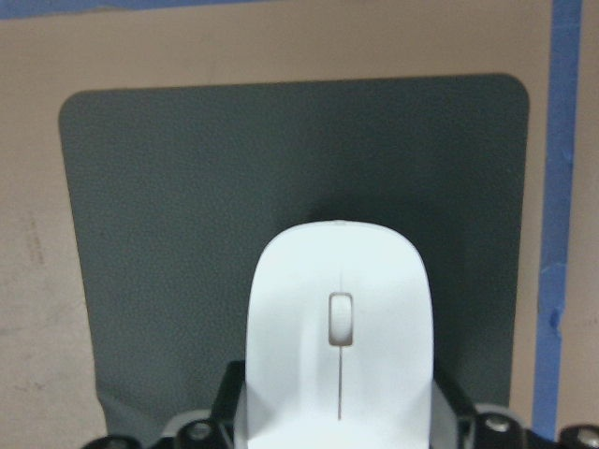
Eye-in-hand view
Current distance from fingertips to the mouse? Report lengths in centimetres. 3.2 centimeters, roughly.
